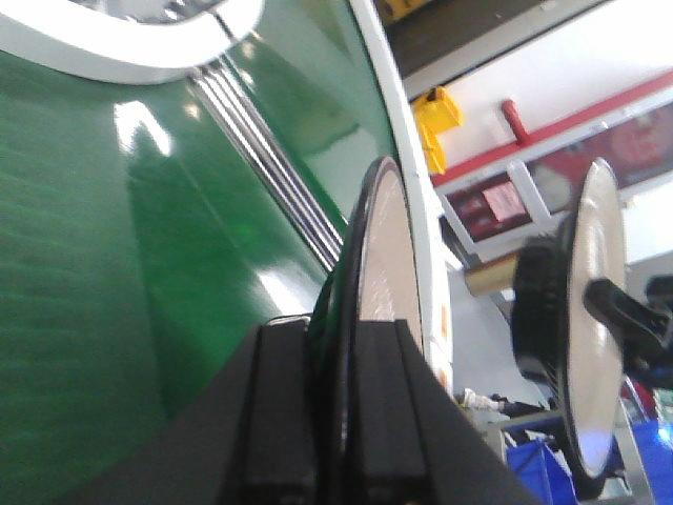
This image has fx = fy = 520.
In this image, the depth of pixel (428,192) is roughly 105 centimetres.
When pixel (406,401) and pixel (56,378) are compared by distance to the camera, the closer is pixel (406,401).
By my estimate, pixel (141,350) is 38 centimetres from the camera.
From the viewpoint of this photo, pixel (378,366) is 10 centimetres away.
From the lens, pixel (587,180) is about 38 centimetres away.
The range from the camera to pixel (519,331) is 37 centimetres.
The 3D distance between pixel (56,378) and pixel (519,331) comes to 31 centimetres.
